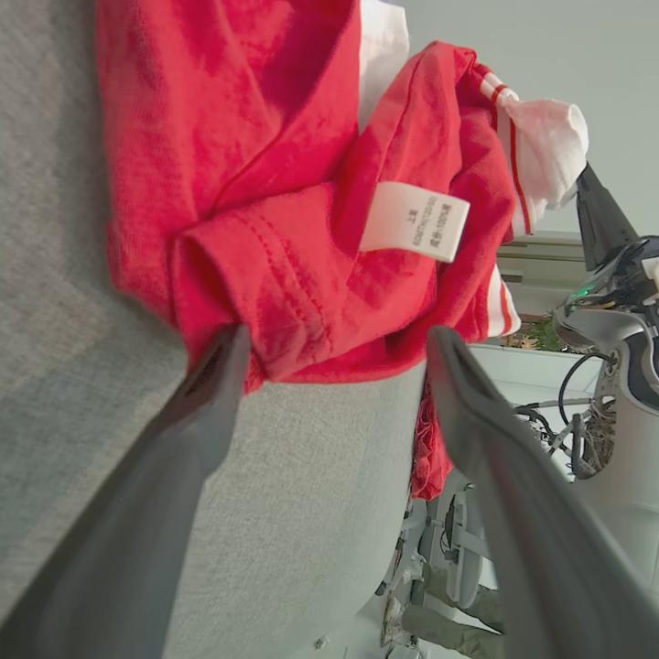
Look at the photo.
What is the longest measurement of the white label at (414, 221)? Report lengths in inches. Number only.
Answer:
1.1
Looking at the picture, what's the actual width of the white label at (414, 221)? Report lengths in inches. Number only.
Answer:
0.7
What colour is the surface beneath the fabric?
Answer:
The surface beneath the fabric is grey.
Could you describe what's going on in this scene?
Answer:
Two dark gripper fingers reach towards a crumpled red garment with white striped parts, which lies on a grey surface. On the right, another robotic arm with a dark gripper is holding part of the garment. Cables and other equipment can be seen in the room behind.
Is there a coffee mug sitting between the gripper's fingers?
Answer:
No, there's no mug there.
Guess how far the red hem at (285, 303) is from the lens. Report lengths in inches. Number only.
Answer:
4.0
